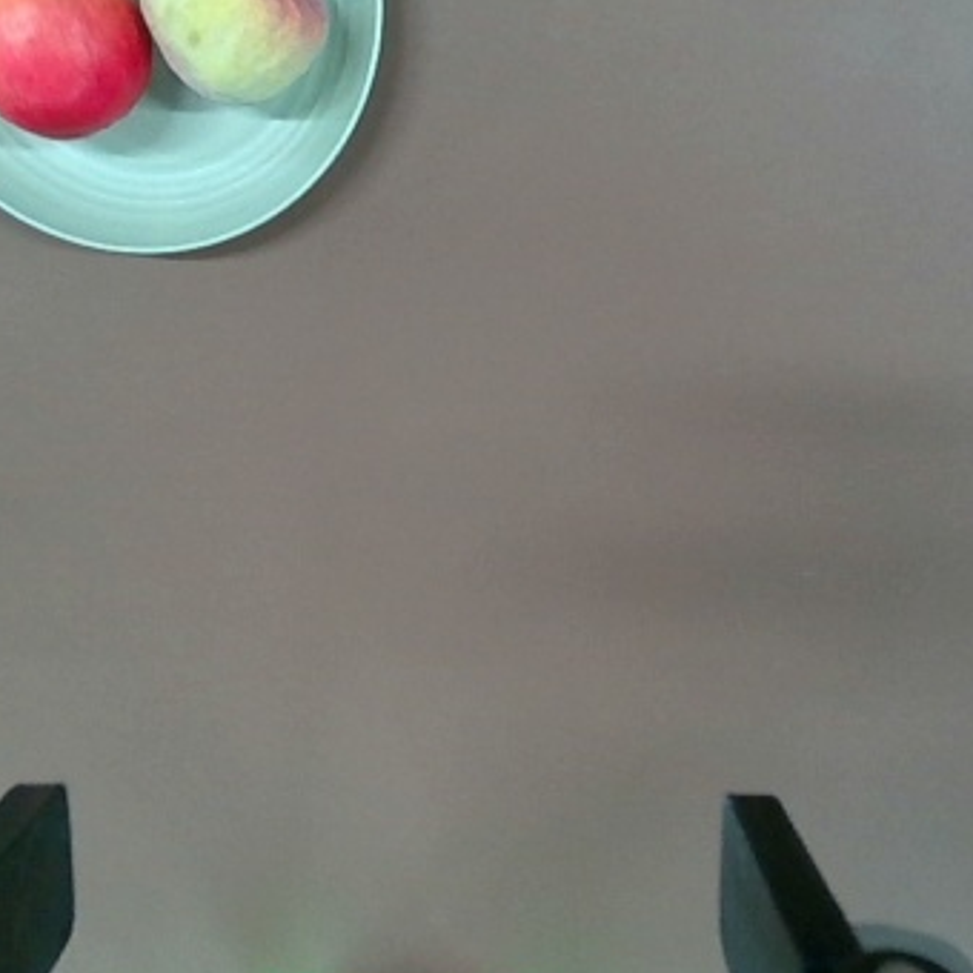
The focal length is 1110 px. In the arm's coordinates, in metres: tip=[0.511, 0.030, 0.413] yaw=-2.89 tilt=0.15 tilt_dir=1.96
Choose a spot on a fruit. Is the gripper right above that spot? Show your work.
Fruit: at (55, 32)
Spot straight below the gripper: (432, 320)
Error right in the picture ≈ -0.148 m
Error up in the picture ≈ 0.136 m
Picture right, in the arm's axes = (cos(yaw), sin(yaw)) = (cos(-2.89), sin(-2.89)) = (-0.969, -0.249)
Picture up, in the arm's axes = (-sin(yaw), cos(yaw)) = (0.249, -0.969)
Move = error right * picture right + error up * picture up = -0.148 * (-0.969, -0.249) + 0.136 * (0.249, -0.969) = (0.177, -0.095) m
Target = tip + move = (0.511, 0.030) + (0.177, -0.095) = (0.688, -0.065) m
Distance to move = sqrt(0.177^2 + (-0.095)^2) = 0.201 m
Lined up (within 0.02 m)? 0.201 >= 0.02, so no
